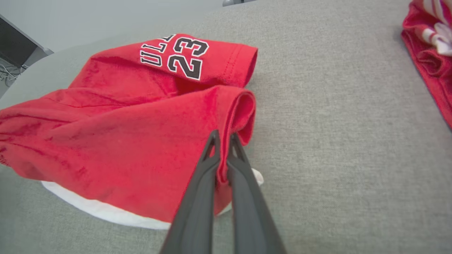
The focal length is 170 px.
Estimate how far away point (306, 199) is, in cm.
12.8
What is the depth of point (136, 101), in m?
0.167
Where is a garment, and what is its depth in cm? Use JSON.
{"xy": [107, 138], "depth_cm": 14.9}
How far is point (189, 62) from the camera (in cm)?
14.9
